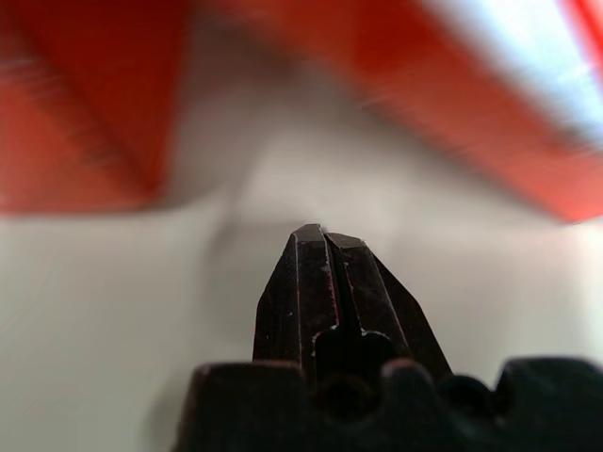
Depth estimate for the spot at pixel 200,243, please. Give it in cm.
10.4
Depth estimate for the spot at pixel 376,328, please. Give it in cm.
6.2
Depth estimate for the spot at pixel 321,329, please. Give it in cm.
6.1
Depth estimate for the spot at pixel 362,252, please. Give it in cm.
7.7
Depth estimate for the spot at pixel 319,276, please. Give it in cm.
7.0
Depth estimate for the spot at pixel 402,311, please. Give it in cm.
6.7
